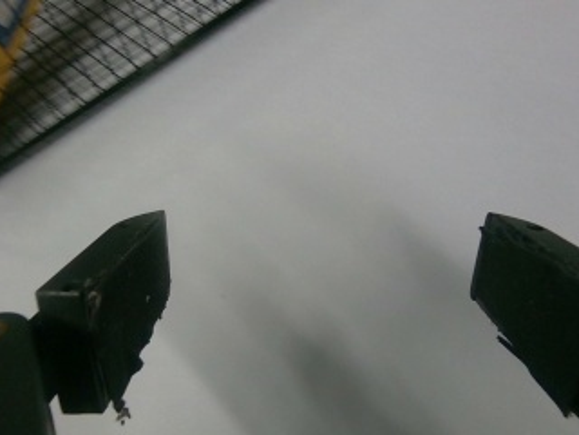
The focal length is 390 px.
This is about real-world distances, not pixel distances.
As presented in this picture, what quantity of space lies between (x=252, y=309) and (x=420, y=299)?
68mm

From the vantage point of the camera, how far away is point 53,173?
0.20m

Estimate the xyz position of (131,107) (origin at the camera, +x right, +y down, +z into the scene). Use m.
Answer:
(-0.091, -0.063, 0.224)

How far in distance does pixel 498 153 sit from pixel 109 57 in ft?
0.77

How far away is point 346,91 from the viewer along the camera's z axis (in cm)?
22.1

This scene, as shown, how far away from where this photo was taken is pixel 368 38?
24.2 centimetres

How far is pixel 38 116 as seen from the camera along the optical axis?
8.81 inches

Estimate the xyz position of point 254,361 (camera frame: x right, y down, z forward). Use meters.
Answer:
(-0.014, 0.056, 0.151)

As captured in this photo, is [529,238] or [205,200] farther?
[205,200]

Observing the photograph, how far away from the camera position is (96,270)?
0.216 feet

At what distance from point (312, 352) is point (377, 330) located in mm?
27

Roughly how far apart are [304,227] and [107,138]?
0.12 meters

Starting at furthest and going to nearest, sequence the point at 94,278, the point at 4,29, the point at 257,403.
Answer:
the point at 4,29, the point at 257,403, the point at 94,278

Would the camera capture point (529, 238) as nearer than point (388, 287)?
Yes

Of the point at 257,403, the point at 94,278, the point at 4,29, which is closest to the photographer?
the point at 94,278

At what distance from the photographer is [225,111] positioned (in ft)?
0.72

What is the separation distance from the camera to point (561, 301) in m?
0.07

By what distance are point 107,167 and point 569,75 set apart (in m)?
0.26

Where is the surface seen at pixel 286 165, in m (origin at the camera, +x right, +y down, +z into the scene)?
(-0.001, -0.026, 0.198)

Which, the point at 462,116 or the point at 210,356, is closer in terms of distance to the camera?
the point at 210,356

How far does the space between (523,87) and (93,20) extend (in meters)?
0.28

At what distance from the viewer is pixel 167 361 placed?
0.15 metres

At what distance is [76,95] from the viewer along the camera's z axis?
0.751ft
